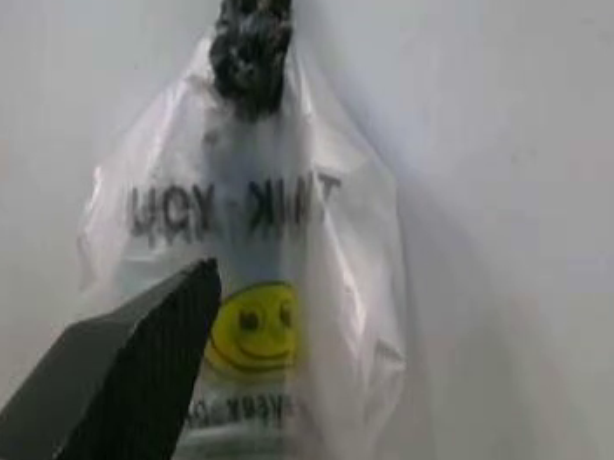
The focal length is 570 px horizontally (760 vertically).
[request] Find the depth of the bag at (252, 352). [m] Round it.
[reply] 0.51 meters
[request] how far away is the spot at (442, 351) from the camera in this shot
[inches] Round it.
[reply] 20 inches
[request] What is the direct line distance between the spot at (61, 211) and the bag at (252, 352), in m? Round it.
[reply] 0.22 meters
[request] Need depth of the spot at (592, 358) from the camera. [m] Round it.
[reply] 0.48 meters
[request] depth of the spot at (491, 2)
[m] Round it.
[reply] 0.48 meters
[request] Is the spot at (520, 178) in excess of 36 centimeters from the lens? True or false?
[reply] true
